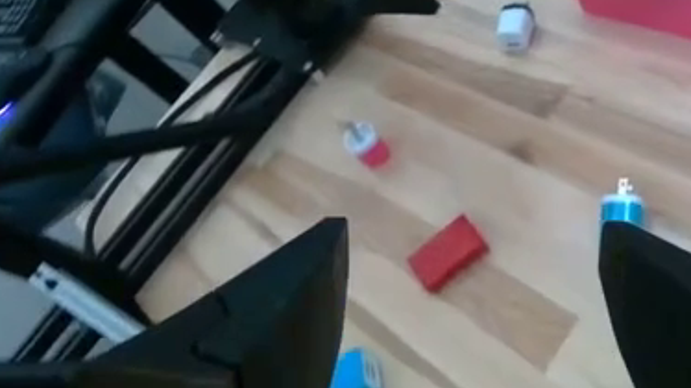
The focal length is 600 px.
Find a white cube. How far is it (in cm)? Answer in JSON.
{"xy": [516, 21], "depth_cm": 56.5}
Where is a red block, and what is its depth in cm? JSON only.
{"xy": [453, 248], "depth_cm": 48.5}
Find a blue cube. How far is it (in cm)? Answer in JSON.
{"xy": [355, 387], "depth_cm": 44.3}
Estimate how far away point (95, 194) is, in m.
0.76
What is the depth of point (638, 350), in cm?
9.1
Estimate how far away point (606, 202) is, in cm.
43.5
